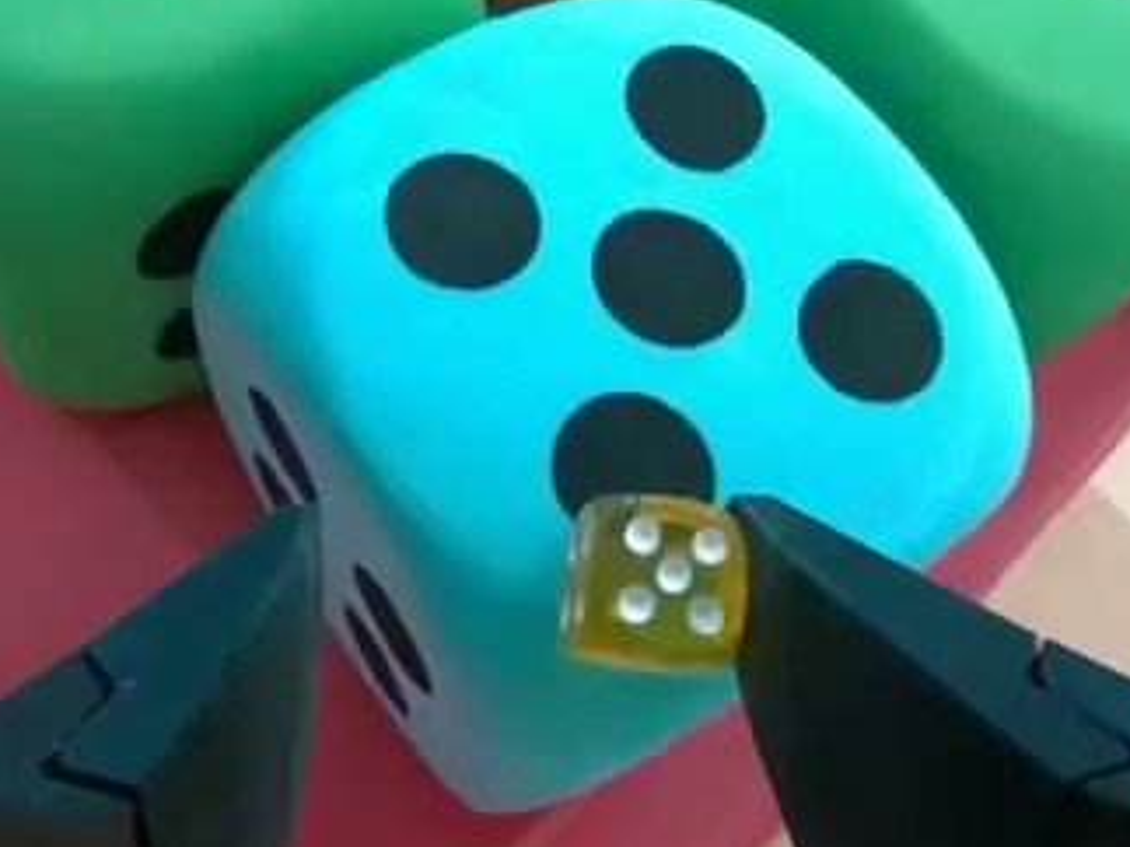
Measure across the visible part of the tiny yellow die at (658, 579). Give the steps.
Actual size ≈ 1.5 cm
Opposite edges: (651, 669), (665, 494)
Size in the image = √((665 − 651)² + (669 − 494)²) = 176 px
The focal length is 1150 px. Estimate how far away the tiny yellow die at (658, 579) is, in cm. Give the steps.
Depth = focal length × actual size ÷ size in the image = 1150 × 1.5 ÷ 176 = 9.8 cm
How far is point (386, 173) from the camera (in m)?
0.13
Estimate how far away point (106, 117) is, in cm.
12.8
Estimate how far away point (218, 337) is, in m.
0.14
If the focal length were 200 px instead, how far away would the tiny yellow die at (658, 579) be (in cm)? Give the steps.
Depth = focal length × actual size ÷ size in the image = 200 × 1.5 ÷ 176 = 1.7 cm
